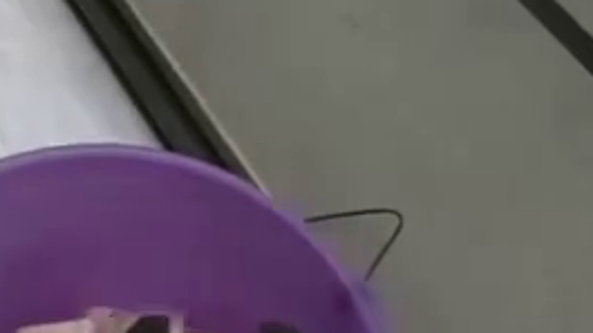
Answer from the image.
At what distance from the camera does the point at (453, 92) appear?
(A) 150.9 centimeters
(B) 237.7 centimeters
(A)
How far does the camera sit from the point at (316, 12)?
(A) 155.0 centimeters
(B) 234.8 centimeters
(A)
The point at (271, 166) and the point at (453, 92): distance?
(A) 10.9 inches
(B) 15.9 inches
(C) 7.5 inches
(B)
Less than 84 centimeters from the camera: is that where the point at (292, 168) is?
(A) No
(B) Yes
(A)
